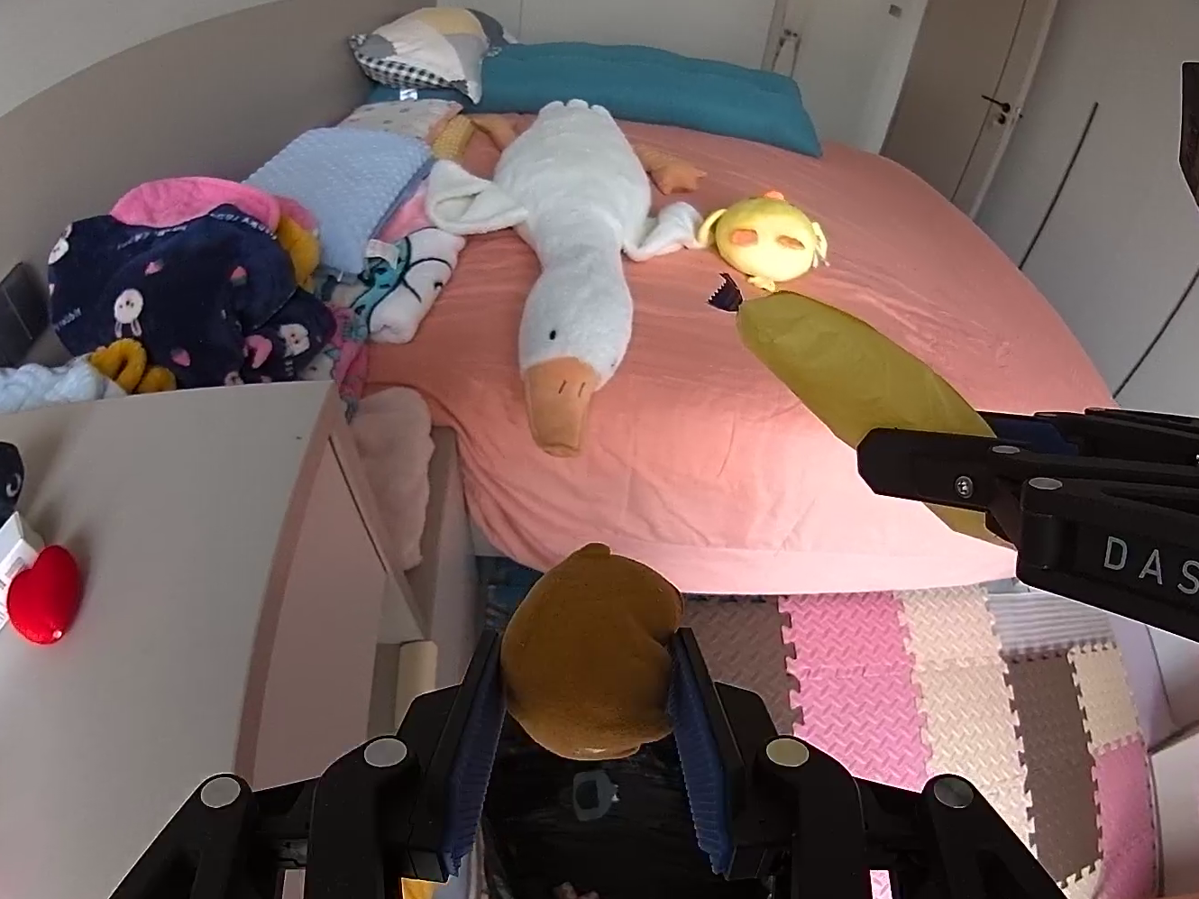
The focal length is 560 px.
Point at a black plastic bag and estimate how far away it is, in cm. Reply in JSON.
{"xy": [614, 861], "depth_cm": 73.9}
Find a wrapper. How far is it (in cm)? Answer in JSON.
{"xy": [848, 365], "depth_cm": 12.9}
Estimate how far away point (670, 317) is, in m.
0.76
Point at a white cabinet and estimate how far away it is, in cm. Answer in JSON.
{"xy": [165, 527], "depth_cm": 20.1}
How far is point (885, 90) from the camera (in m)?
2.52
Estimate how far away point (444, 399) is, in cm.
65.3
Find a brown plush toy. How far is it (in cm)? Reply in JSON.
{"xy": [588, 661], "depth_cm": 10.5}
